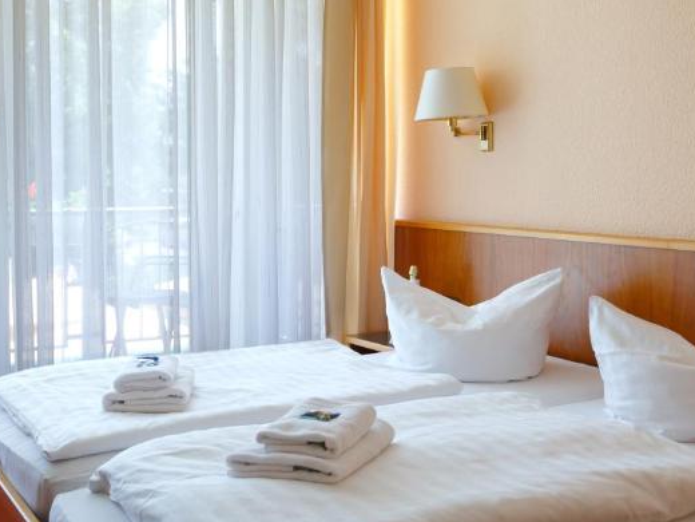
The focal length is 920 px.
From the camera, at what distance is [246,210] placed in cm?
428

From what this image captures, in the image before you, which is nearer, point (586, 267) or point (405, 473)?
point (405, 473)

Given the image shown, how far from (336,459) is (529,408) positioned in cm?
88

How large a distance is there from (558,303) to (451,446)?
4.76 ft

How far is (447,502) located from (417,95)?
3.03 metres

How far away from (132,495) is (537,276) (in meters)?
2.01

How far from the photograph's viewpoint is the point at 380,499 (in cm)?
182

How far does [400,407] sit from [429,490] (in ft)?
2.32

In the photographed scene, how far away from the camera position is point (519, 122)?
12.7ft

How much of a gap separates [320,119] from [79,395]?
208 cm

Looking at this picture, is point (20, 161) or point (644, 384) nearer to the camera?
point (644, 384)

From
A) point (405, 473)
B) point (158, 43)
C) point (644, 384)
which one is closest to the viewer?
point (405, 473)

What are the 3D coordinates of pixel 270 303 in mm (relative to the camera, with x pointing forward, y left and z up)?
(4368, 365, -197)

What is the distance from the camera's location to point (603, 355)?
2.78 meters

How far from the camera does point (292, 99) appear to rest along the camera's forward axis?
436 centimetres

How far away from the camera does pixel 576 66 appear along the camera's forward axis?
3.60m

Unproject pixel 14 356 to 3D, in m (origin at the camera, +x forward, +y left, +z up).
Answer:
(3.80, 1.39, -0.40)

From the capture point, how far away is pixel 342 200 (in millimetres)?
4472

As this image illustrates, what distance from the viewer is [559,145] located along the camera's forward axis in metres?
3.70

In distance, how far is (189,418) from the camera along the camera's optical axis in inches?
101

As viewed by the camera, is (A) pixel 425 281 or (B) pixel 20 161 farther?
(A) pixel 425 281

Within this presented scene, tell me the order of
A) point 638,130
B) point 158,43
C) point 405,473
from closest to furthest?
point 405,473 → point 638,130 → point 158,43

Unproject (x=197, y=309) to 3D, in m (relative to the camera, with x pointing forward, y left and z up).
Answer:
(4.19, 0.69, -0.22)
